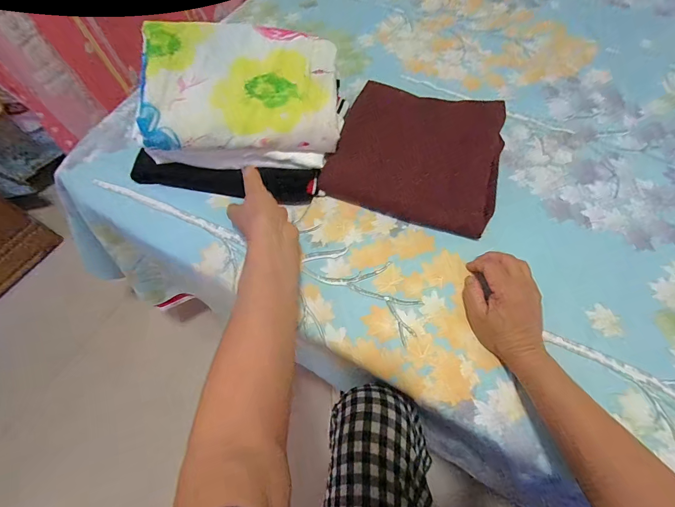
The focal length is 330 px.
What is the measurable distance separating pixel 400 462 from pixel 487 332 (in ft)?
0.583

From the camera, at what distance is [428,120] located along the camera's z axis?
1.631 ft

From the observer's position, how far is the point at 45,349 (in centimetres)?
107.5

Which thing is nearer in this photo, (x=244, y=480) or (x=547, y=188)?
(x=244, y=480)

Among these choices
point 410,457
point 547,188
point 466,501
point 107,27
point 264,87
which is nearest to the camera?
point 410,457

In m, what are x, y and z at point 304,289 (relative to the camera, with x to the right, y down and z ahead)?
(-0.043, 0.047, 0.422)

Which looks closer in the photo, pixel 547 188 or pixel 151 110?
pixel 151 110

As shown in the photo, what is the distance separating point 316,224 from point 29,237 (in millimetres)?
1044

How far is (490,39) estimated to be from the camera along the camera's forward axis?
65.1 centimetres

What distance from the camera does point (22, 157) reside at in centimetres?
96.6

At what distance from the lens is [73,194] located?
511 mm

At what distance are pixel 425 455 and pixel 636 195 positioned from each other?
19.08 inches

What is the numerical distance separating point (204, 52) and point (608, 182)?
1.974 feet

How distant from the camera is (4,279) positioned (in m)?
0.926

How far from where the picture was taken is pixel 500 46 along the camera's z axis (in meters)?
0.641

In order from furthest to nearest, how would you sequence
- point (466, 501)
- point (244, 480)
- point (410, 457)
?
point (466, 501), point (410, 457), point (244, 480)

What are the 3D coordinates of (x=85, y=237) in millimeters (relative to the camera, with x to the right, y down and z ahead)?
(-469, -29, 610)

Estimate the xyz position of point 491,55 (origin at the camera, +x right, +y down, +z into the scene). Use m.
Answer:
(0.294, -0.378, 0.626)

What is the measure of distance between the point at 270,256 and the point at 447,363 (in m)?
0.238

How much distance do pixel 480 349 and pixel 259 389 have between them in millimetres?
263

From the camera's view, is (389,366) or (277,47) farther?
(277,47)

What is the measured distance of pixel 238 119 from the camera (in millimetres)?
415

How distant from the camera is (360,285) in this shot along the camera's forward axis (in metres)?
0.422
